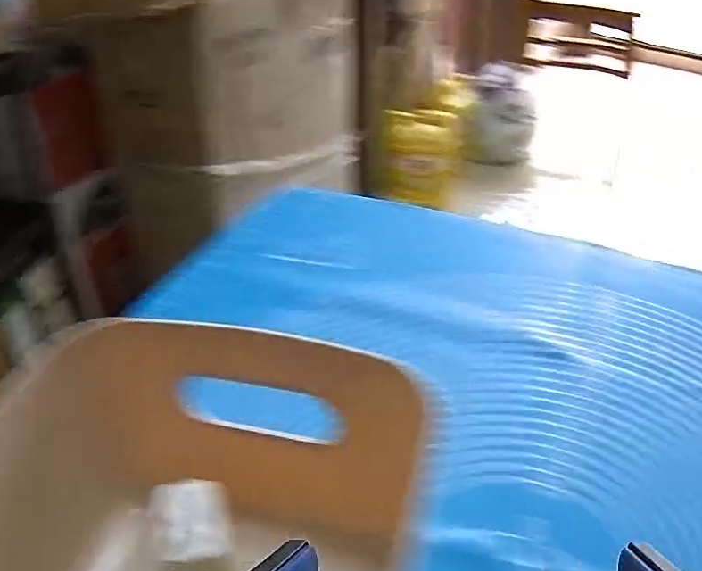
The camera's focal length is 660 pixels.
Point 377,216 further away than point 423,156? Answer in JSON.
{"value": false}
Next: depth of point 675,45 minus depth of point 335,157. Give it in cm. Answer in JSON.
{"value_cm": 145}
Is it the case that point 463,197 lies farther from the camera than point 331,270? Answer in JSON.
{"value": true}
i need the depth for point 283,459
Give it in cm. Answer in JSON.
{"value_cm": 33}
